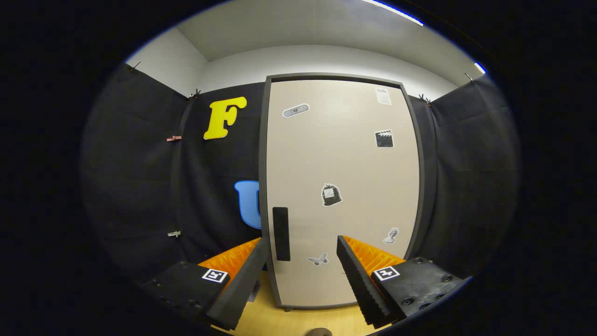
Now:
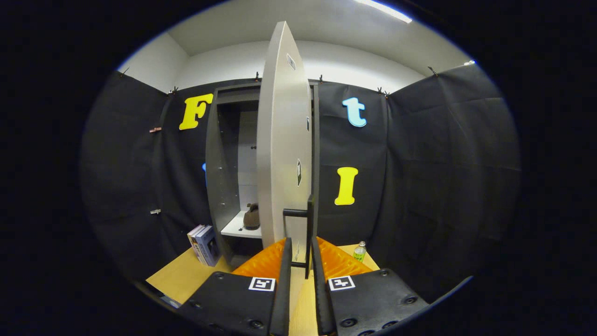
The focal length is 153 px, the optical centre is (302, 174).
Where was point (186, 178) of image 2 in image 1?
[215, 197]
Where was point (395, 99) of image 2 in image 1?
[439, 107]
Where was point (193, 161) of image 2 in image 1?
[221, 178]
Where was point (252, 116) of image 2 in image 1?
hidden
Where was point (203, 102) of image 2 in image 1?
[233, 107]
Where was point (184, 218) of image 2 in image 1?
[209, 241]
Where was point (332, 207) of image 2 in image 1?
hidden
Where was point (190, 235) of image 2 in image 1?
hidden
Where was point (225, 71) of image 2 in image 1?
[256, 74]
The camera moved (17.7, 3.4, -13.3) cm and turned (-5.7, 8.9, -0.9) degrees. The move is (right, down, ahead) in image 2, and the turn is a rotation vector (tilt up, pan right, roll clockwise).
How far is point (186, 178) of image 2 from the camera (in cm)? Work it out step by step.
Same point in image 1: (215, 197)
Lens distortion: too large to triangulate
Depth ≈ 81.6 cm
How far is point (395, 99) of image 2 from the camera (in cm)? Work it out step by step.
Same point in image 1: (439, 107)
Lens distortion: too large to triangulate
Depth ≈ 89.6 cm
